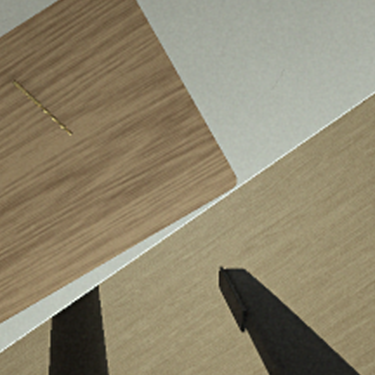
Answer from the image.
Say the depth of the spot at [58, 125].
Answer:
The camera is 44 cm from the spot at [58, 125].
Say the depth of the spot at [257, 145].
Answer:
The camera is 48 cm from the spot at [257, 145].
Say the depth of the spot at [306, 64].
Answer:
The camera is 47 cm from the spot at [306, 64].
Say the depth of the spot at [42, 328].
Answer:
The camera is 147 cm from the spot at [42, 328].
